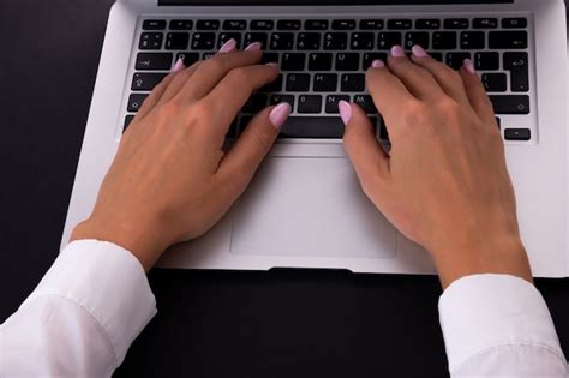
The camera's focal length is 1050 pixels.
the white shirt cuff at (x=103, y=288) z distance from camera (cm) = 64.1
range to pixel (x=317, y=45) (cm) = 73.5
the laptop keyboard camera depth (cm) = 72.5
